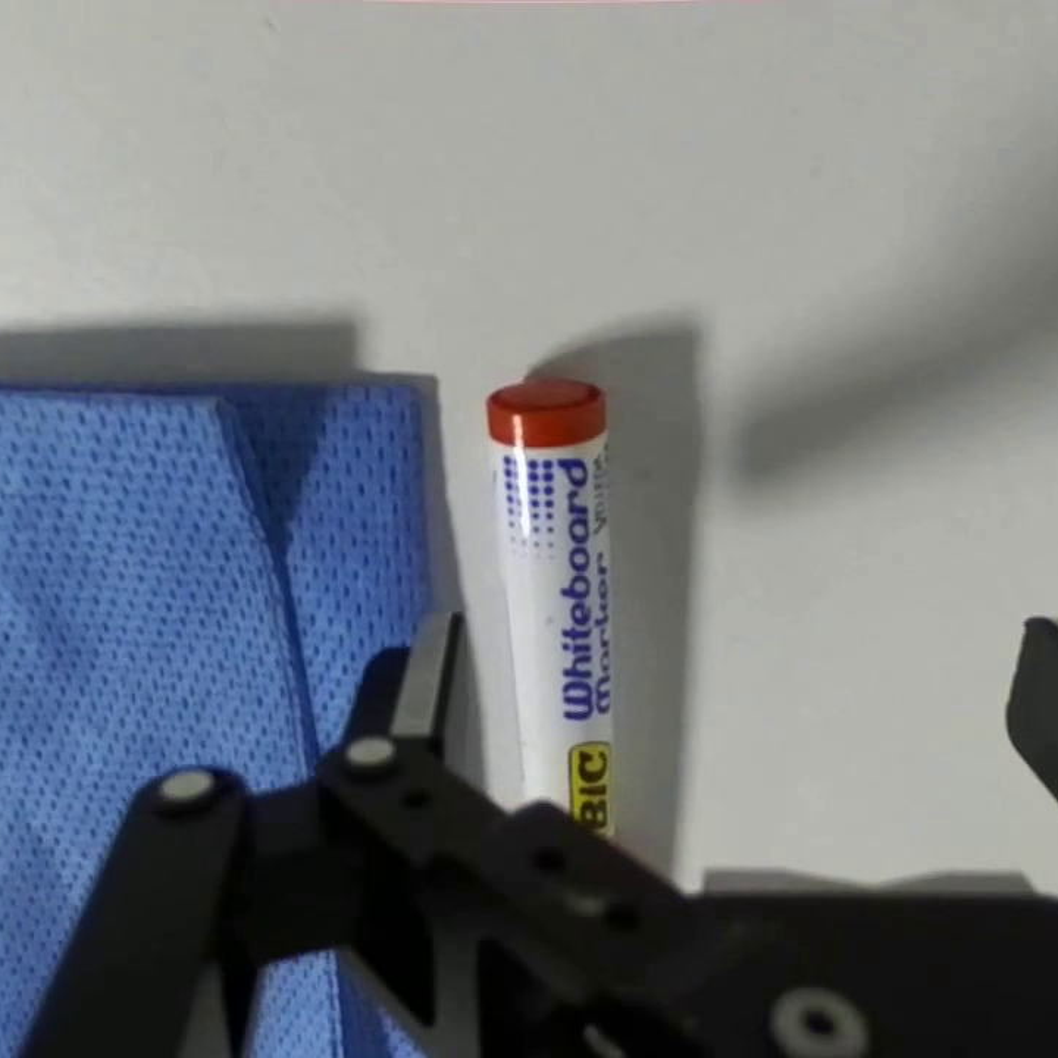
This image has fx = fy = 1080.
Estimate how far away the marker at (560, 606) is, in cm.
18.9
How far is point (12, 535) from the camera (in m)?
0.202
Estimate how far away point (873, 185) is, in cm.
17.0
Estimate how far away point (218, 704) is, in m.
0.220
